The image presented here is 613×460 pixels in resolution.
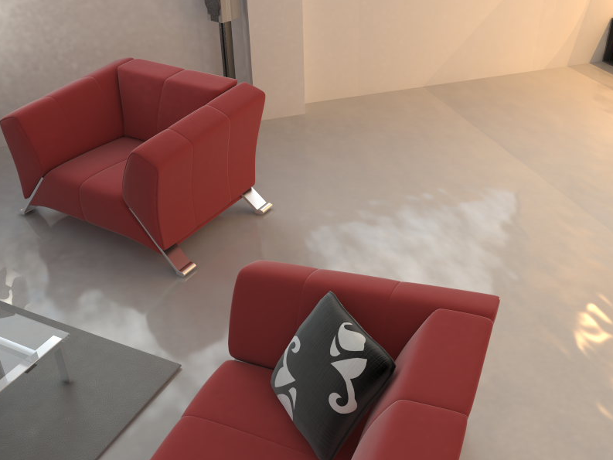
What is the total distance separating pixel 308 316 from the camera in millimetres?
2281

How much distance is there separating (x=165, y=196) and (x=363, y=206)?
127 centimetres

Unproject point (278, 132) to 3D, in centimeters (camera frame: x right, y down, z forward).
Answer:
(-20, -72, 505)

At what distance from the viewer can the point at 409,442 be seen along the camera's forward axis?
173 centimetres

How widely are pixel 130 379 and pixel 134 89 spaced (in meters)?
1.87

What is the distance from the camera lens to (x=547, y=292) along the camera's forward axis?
3.40 meters

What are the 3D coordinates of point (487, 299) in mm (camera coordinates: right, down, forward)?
(592, 228, 2232)

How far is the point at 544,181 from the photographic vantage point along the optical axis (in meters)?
4.35

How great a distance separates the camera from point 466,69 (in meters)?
5.82

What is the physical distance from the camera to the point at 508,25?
5727mm

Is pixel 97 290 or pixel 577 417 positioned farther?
pixel 97 290

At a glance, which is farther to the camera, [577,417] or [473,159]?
[473,159]

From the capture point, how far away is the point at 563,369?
2.95 meters

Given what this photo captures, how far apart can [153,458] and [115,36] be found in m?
3.46

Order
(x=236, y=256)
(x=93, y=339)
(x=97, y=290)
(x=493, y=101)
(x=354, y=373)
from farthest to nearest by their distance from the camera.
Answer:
1. (x=493, y=101)
2. (x=236, y=256)
3. (x=97, y=290)
4. (x=93, y=339)
5. (x=354, y=373)

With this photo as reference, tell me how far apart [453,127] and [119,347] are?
9.98 ft

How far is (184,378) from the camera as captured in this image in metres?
2.97

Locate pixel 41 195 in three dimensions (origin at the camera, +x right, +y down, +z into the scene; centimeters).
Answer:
(-148, -19, 387)

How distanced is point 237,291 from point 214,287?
3.50ft

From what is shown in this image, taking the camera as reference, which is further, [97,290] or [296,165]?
[296,165]

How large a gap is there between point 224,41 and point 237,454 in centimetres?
340

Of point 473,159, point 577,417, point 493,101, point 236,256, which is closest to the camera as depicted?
point 577,417

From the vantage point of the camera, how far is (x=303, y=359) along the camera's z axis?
2.20 metres
